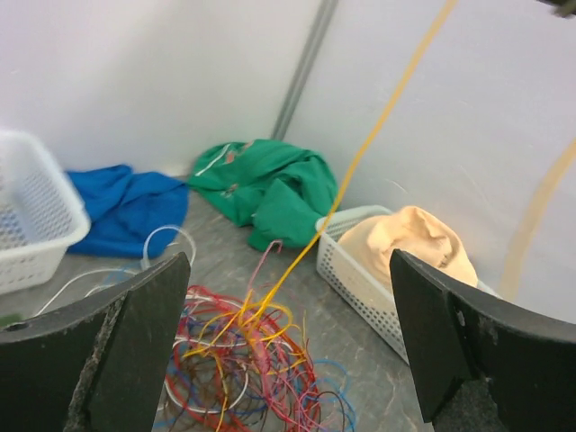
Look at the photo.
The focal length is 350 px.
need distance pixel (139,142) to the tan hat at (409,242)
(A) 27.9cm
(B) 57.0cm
B

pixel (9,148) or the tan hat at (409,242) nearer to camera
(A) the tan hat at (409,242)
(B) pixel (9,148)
B

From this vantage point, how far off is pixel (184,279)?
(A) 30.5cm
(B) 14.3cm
B

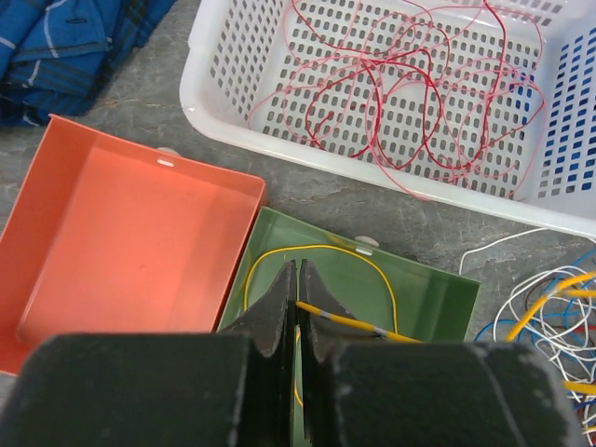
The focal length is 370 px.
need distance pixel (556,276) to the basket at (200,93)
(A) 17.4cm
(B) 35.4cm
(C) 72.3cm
B

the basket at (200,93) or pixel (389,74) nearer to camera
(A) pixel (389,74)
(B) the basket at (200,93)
B

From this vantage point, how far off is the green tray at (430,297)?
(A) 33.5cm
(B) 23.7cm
A

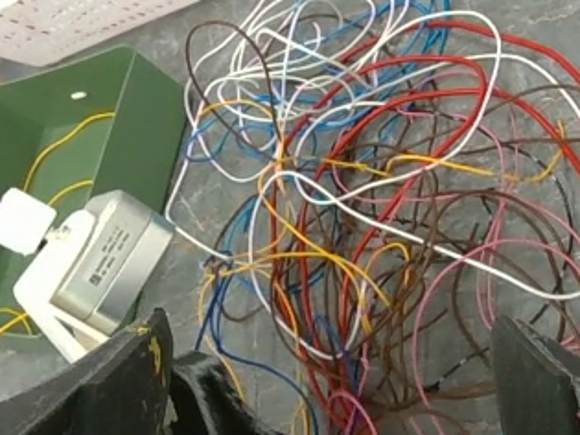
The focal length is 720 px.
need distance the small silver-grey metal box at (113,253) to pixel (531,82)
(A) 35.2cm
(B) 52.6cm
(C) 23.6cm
C

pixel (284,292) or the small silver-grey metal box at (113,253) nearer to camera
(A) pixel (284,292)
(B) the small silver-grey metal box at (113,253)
B

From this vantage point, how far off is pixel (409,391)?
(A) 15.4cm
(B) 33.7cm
B

